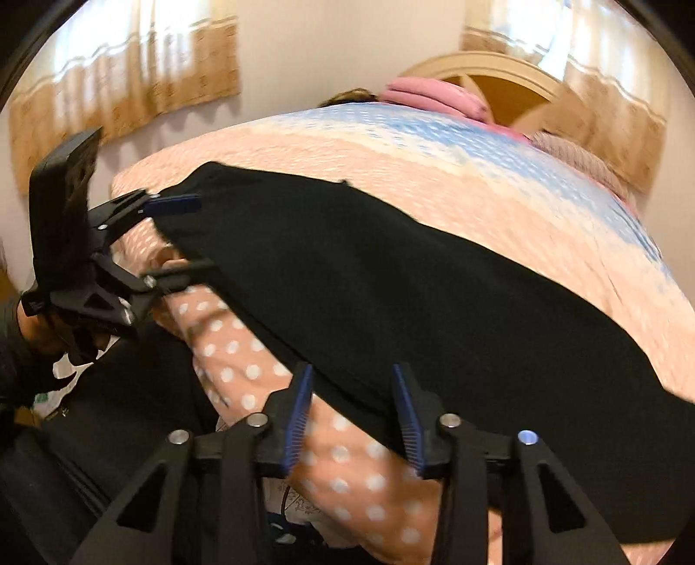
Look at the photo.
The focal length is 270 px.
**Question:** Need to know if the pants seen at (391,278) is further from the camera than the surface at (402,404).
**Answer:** yes

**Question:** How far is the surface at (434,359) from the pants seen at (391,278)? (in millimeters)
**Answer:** 60 mm

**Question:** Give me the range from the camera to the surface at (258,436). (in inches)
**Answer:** 2.7 in

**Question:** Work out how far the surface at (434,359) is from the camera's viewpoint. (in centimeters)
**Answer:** 13.7 cm

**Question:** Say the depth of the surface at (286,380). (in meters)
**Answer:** 0.144 m

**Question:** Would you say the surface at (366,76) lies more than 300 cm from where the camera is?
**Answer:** no

